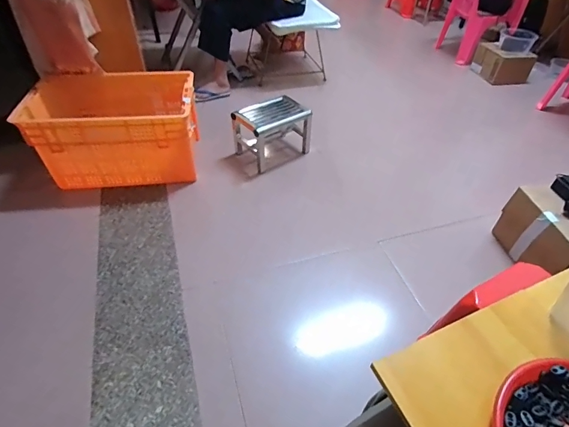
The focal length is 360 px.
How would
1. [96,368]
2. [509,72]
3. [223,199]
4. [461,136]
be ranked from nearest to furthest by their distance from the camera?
[96,368] < [223,199] < [461,136] < [509,72]

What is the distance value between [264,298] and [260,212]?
0.36 metres

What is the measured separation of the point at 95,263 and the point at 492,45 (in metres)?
2.67

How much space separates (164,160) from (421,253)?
1.07 metres

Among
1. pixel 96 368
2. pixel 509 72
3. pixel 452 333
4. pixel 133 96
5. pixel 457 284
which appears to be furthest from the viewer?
pixel 509 72

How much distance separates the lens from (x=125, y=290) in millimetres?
1143

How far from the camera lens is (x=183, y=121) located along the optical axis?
136.2cm

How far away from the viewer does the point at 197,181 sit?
153.7 centimetres

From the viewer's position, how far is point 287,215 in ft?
4.75

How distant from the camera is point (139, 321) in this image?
41.99 inches

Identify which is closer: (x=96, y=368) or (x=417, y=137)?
(x=96, y=368)

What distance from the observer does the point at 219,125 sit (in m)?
2.14

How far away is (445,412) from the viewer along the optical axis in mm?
441

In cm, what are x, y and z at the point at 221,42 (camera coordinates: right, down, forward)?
(-34.5, -94.3, 203.8)

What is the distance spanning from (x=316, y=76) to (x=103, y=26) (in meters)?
1.28

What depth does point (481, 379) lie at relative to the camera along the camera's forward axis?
0.46 metres

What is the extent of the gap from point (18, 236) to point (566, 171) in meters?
2.38

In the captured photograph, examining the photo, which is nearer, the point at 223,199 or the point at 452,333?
the point at 452,333

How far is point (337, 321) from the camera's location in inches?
49.76

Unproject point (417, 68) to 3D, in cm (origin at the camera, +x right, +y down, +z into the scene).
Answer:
(97.8, -106.2, 259.6)

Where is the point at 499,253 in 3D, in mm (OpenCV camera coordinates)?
(773, 145, 1241)

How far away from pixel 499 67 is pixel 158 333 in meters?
2.55
